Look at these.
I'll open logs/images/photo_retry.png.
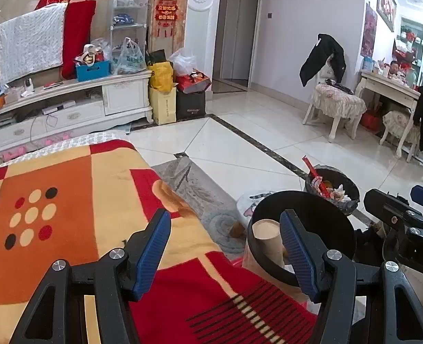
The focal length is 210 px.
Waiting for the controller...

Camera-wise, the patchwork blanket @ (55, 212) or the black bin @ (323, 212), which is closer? The patchwork blanket
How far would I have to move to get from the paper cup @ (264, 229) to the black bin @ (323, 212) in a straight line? Roughly 0.15 m
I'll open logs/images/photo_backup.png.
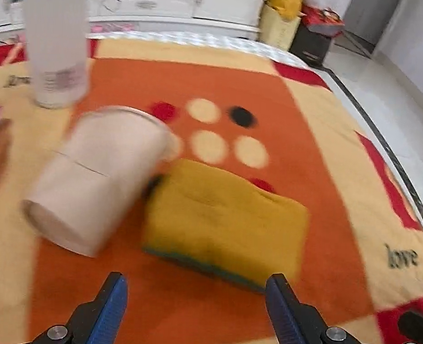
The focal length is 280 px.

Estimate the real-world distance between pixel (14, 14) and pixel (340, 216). Roughly 1.81 m
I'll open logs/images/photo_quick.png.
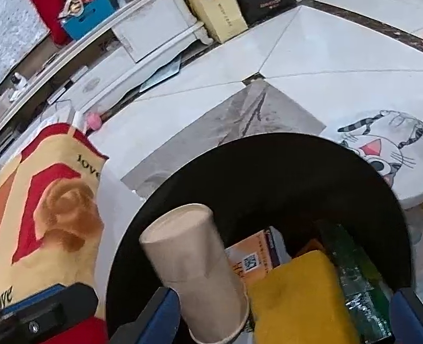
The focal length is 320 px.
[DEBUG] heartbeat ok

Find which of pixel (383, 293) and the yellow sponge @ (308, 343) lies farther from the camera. Pixel (383, 293)
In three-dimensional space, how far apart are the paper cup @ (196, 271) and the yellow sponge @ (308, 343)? Roughly 0.08 m
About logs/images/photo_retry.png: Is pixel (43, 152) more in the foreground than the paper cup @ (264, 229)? No
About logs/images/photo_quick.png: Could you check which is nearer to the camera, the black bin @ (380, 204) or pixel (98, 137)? The black bin @ (380, 204)
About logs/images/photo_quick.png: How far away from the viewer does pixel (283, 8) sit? Roughly 1.68 m
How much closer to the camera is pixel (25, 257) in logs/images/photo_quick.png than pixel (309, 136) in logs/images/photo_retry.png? 1.60 m
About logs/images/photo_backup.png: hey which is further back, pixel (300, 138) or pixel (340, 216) Pixel (300, 138)
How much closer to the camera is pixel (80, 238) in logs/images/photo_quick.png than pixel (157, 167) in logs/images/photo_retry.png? 0.98 m
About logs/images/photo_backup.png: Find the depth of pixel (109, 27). Roughly 1.38 m
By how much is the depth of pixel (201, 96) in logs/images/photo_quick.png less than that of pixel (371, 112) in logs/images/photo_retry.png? 0.95 m
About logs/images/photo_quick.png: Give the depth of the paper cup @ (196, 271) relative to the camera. Roughly 0.19 m
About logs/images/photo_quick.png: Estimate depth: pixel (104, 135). Roughly 1.65 m
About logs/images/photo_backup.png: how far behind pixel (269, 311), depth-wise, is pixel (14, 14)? Roughly 1.02 m
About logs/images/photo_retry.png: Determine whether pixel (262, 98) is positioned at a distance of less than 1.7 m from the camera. No
